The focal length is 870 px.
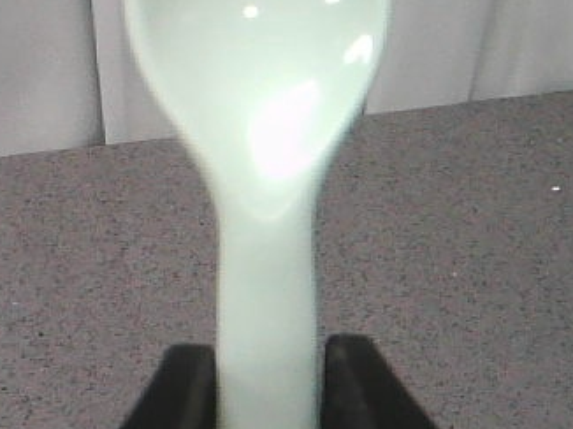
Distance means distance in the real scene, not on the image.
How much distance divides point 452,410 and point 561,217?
0.209 m

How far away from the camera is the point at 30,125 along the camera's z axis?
27.50 inches

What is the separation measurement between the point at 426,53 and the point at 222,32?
0.625m

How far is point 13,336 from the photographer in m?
0.571

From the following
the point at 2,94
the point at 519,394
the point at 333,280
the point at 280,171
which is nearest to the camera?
the point at 280,171

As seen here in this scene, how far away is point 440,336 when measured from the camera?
1.908 feet

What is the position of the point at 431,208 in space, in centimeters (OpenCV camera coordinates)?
(11.2, -0.4, 67.5)

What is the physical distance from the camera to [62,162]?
704mm

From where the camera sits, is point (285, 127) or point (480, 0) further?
point (480, 0)

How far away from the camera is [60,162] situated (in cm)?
70.3

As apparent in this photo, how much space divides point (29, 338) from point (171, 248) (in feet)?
0.394

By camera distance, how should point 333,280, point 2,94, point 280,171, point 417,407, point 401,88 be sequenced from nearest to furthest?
point 417,407
point 280,171
point 333,280
point 2,94
point 401,88

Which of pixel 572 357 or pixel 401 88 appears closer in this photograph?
pixel 572 357

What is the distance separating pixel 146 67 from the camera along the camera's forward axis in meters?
0.130

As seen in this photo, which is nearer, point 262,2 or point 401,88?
point 262,2

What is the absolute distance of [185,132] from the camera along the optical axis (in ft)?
0.415

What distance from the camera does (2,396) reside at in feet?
1.760

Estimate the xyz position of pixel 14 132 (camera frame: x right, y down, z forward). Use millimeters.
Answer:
(-220, -66, 699)

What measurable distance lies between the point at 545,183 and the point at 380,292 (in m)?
0.187

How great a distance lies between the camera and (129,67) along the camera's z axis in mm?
673

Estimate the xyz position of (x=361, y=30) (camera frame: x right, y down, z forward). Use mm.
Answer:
(12, -29, 136)

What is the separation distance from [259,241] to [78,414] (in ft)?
1.470

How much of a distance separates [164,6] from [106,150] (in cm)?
59.8
